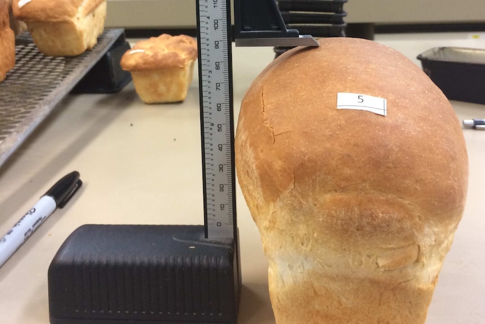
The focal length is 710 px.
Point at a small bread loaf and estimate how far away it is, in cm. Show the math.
Pixel: (162, 67)
Edge pixels: (135, 87), (196, 41)
Size in pixels = √((196 - 135)² + (87 - 41)²) = 76 px
Real size ≈ 8.1 cm
Distance from the camera = focal length × real size / size in pixels = 710 × 8.1 / 76 = 75.7 cm
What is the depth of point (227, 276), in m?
0.488
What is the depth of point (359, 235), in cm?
42.8
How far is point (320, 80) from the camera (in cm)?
45.0
